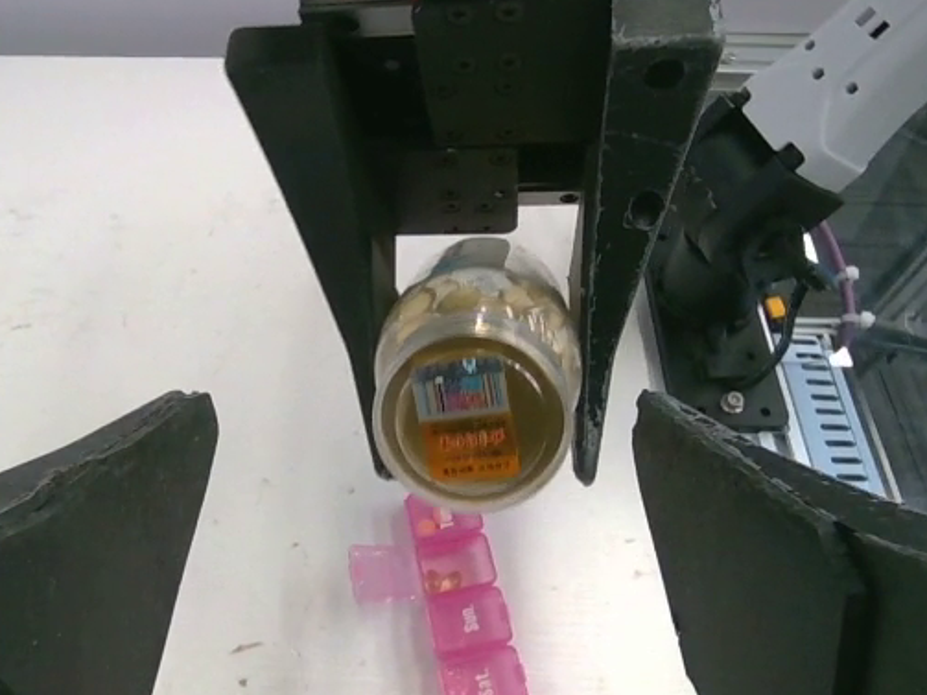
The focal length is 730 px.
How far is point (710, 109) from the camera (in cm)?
38.7
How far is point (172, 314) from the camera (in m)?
0.483
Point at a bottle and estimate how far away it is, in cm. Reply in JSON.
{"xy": [478, 365], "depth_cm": 13.9}
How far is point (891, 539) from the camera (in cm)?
7.5
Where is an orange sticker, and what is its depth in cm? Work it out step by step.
Position in the image: (474, 448)
Edges: (427, 454), (517, 444)
Size in the image = sqrt((517 - 427)^2 + (454 - 444)^2) = 91 px
Physical size: about 1.8 cm
Depth = focal length * physical size / size in the image = 730 * 1.8 / 91 = 14.4 cm
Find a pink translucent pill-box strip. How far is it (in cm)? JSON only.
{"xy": [445, 572], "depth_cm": 36.8}
